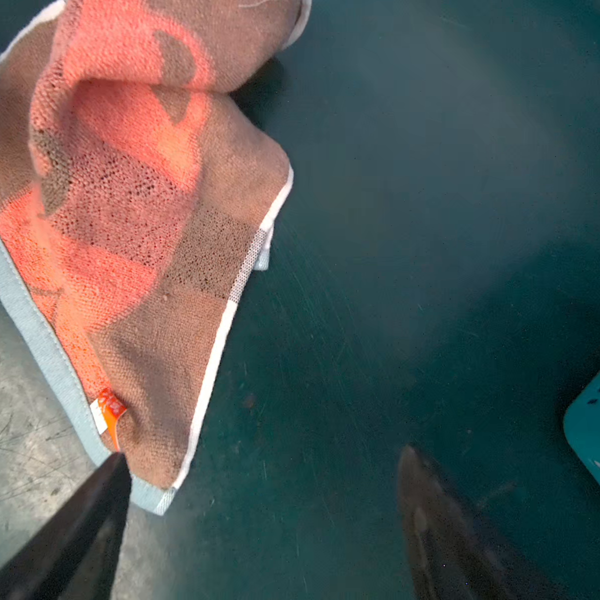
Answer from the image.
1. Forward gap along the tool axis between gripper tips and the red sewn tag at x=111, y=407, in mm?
71
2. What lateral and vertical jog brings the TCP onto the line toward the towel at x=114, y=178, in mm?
67 to the left; 54 up
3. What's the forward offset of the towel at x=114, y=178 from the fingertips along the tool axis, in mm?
112
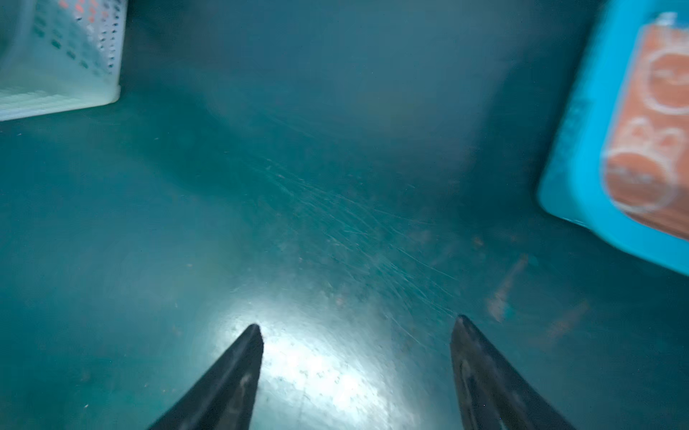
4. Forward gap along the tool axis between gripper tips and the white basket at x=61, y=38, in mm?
215
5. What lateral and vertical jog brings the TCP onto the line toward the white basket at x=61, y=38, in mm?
272 to the left; 114 up
